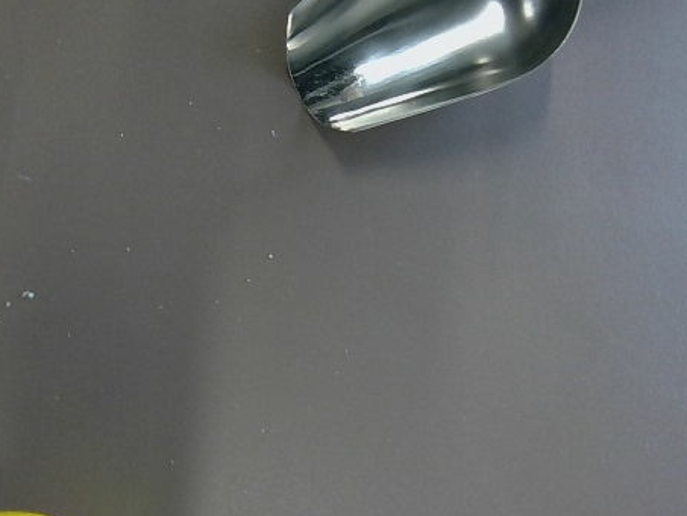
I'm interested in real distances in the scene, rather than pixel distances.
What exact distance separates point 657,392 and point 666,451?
0.031 m

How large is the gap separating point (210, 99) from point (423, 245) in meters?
0.133

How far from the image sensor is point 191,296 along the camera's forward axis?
1.167ft

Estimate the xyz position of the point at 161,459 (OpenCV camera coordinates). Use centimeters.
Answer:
(-9.0, 9.9, 35.3)

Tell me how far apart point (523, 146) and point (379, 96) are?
0.082 metres

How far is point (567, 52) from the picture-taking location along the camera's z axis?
36.9 centimetres

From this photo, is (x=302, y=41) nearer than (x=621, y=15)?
Yes

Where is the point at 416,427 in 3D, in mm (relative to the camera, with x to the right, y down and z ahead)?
(37, 86, 359)

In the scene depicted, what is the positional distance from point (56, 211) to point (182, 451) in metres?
0.134

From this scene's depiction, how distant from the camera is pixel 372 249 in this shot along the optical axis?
36.1 cm

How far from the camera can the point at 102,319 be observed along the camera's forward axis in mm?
353

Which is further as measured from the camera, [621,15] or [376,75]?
[621,15]

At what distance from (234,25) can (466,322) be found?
19.5 cm

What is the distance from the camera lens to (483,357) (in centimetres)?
36.2

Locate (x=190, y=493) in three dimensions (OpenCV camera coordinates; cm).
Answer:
(-7.5, 11.6, 35.3)

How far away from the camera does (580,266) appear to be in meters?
0.366

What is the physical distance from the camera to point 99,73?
0.357 metres

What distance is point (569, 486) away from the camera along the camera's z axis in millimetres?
363

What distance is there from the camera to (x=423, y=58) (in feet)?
1.127

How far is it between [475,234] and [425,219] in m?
0.028
